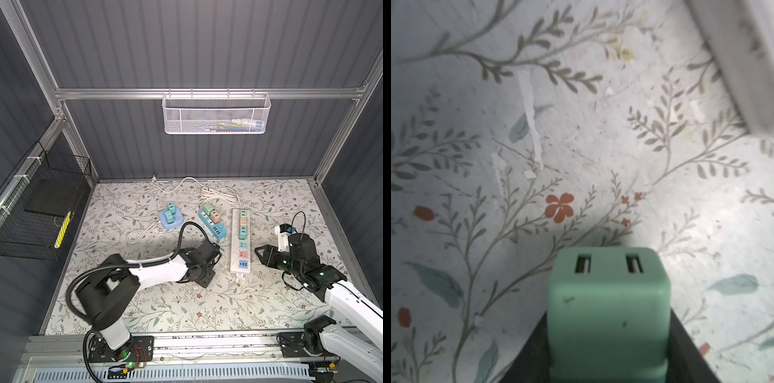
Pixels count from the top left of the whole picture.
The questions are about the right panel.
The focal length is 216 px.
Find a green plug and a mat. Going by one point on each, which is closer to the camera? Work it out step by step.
Green plug: pixel (608, 311), depth ≈ 6.7 cm
Mat: pixel (599, 149), depth ≈ 10.0 cm
Comparison: 6.7 < 10.0
Closer: green plug
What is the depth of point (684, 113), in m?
0.100
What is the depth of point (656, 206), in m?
0.103
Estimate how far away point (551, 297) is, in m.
0.067
